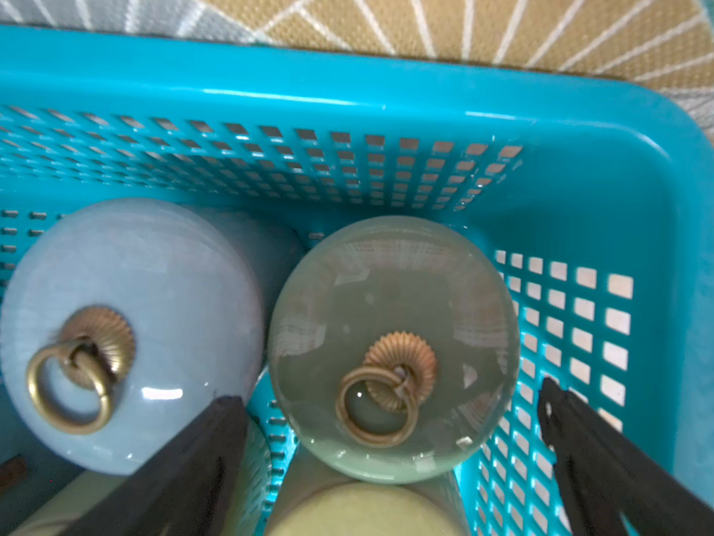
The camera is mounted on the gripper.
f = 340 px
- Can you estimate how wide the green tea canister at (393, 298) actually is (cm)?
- My estimate is 7.8 cm.
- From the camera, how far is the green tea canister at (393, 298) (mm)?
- About 102 mm from the camera.
